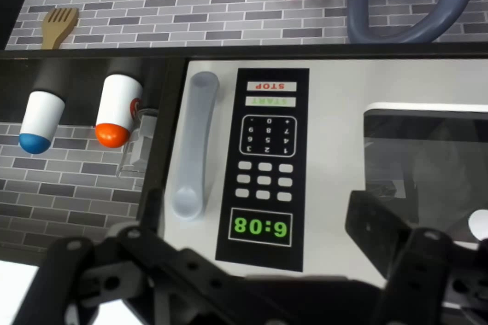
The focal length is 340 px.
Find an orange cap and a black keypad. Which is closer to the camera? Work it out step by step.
Orange cap: pixel (111, 133), depth: about 26.7 cm
Black keypad: pixel (269, 130), depth: about 21.8 cm
Comparison: 21.8 < 26.7
Closer: black keypad
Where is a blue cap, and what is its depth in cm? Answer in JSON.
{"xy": [35, 144], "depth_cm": 31.6}
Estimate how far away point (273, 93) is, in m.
0.226
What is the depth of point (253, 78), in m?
0.233
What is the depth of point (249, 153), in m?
0.215
